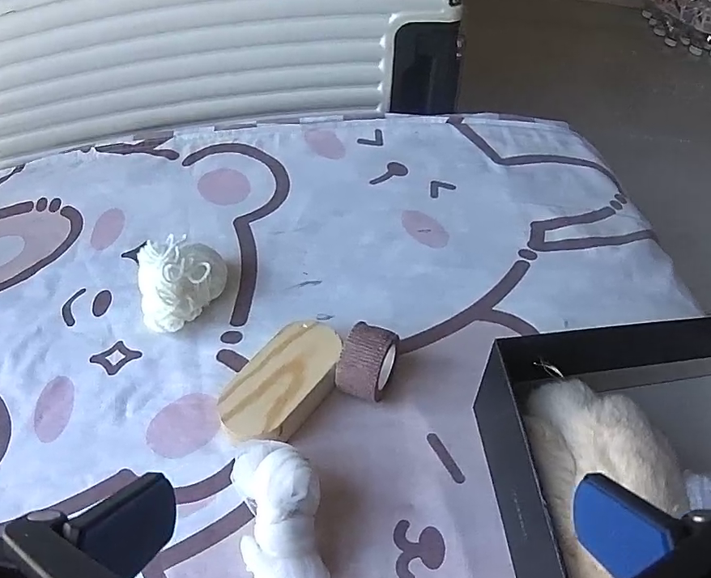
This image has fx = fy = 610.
Distance from the white figurine at column 282, row 515 to the spot at pixel column 254, row 516? No need to be exact. -> 5 centimeters
Give me the depth of the white figurine at column 282, row 515. No need to be exact. -> 28 centimeters
Report the depth value at the spot at pixel column 594, row 163. No need to be exact. -> 55 centimeters
Pick the nearer of the spot at pixel column 17, row 451 and the spot at pixel column 538, row 163. -> The spot at pixel column 17, row 451
Depth estimate for the spot at pixel column 108, row 295, please. No need to be exact. -> 43 centimeters
